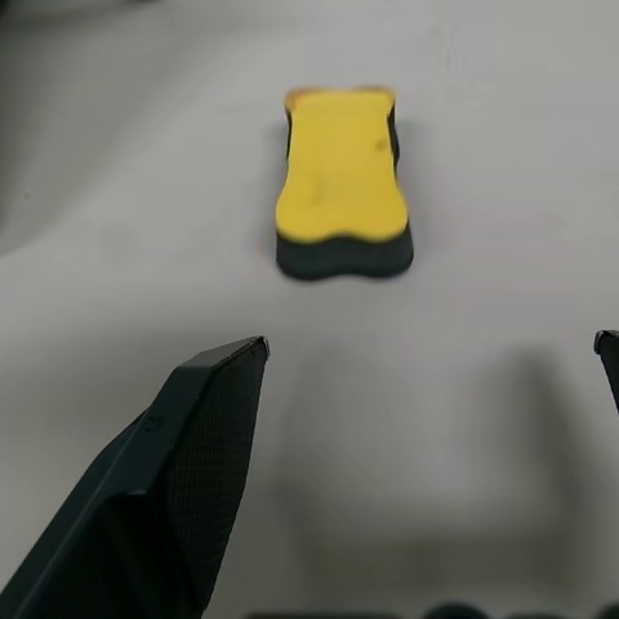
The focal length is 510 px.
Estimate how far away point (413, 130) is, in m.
0.18
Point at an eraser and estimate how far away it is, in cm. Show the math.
Pixel: (342, 182)
Edges: (283, 185), (399, 182)
Size in pixels = √((399 - 283)² + (185 - 182)²) = 116 px
Physical size ≈ 3.3 cm
Distance = focal length × physical size / size in pixels = 510 × 3.3 / 116 = 14.5 cm
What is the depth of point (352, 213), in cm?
14.2
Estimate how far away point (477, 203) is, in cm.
16.2
